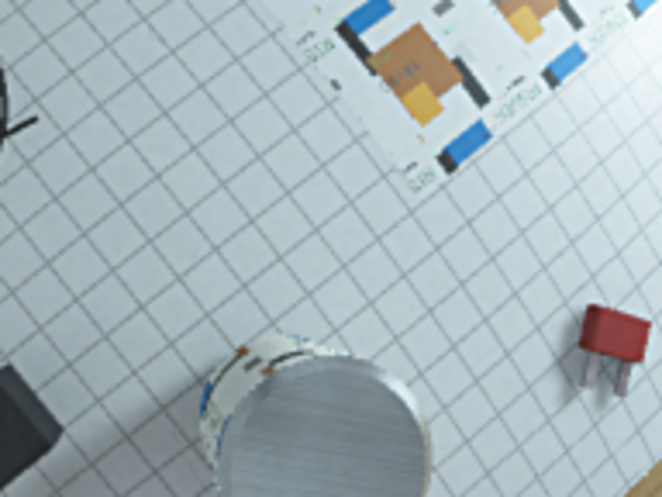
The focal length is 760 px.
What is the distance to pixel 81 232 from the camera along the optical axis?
328 mm

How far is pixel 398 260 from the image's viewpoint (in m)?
0.361

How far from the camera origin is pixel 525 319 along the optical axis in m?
0.376

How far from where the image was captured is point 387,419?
0.795 feet

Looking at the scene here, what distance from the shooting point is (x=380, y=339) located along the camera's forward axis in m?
0.357

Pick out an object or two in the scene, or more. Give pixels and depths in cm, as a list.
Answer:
- can [315, 453]: 23.6 cm
- charger [612, 343]: 37.1 cm
